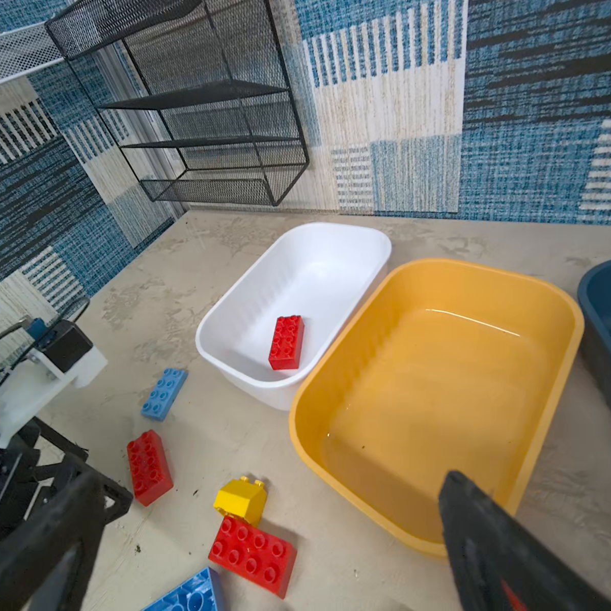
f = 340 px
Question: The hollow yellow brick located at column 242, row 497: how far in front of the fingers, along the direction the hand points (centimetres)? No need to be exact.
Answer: Approximately 13 cm

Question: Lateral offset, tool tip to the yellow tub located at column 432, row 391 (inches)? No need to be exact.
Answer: Right 6 in

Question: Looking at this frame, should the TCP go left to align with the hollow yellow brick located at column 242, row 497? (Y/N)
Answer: Y

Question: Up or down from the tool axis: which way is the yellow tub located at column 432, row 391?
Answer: Down

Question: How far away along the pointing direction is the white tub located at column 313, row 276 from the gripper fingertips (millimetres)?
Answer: Approximately 406 mm

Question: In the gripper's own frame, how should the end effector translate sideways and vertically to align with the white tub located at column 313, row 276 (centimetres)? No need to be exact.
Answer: Right 7 cm, then down 11 cm

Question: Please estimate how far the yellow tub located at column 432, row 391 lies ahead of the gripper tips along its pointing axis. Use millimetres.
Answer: Approximately 195 mm

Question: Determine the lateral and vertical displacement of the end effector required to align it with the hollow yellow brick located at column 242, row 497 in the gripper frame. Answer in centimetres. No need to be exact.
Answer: Left 2 cm, then down 18 cm

